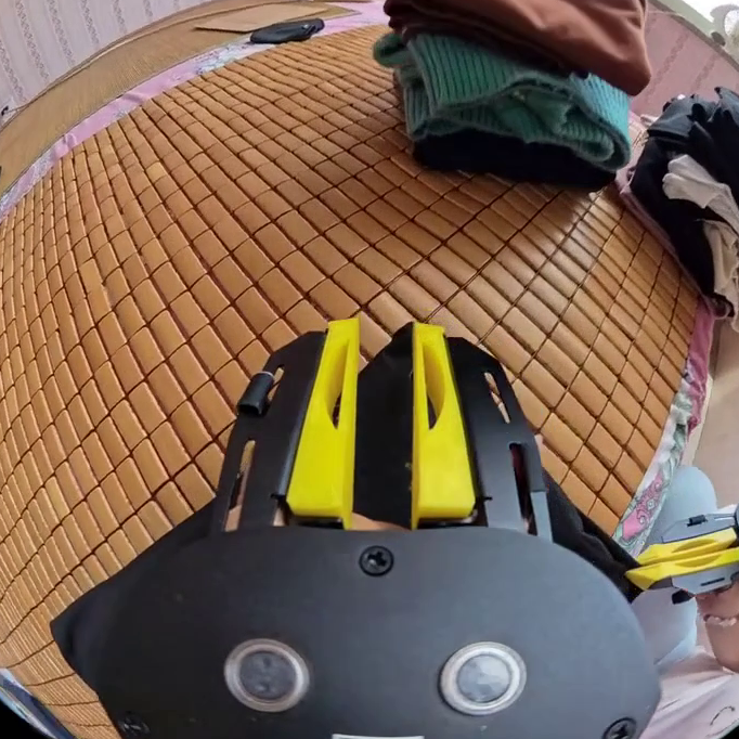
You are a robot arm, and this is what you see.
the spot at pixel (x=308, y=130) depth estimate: 295 mm
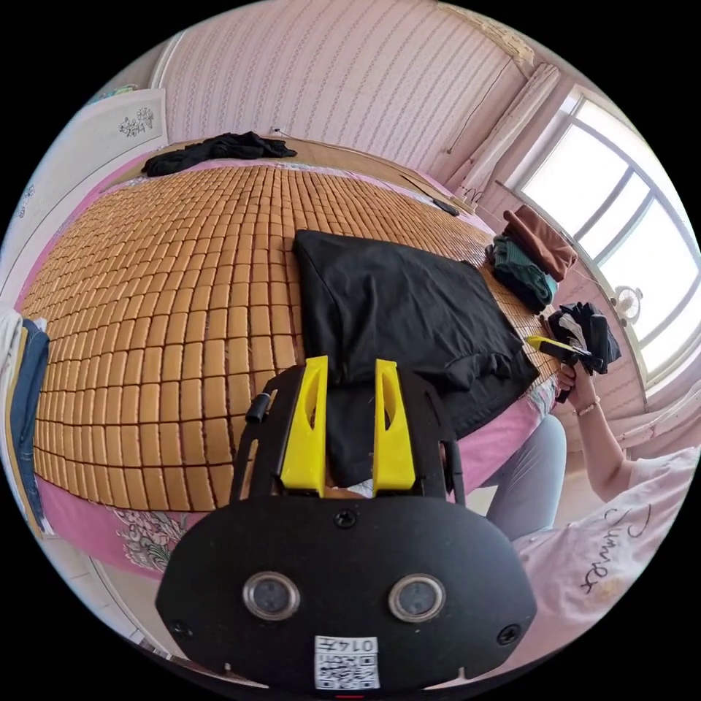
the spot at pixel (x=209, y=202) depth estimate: 304 mm
